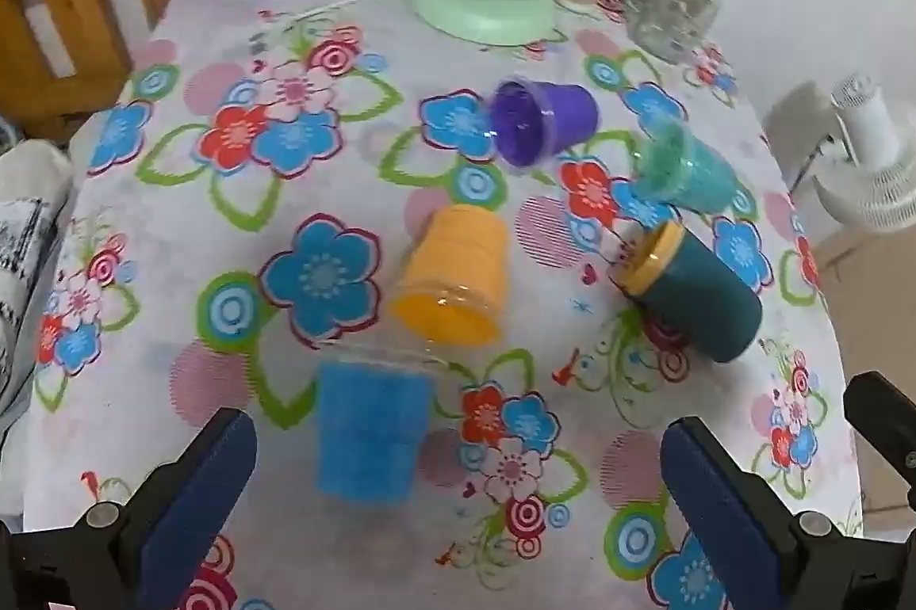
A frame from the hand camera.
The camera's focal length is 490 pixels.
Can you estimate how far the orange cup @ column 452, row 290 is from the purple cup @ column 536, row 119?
184 millimetres

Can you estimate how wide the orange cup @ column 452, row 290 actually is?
59 millimetres

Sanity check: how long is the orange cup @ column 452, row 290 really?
89 millimetres

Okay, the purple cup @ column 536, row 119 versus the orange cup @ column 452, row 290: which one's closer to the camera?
the orange cup

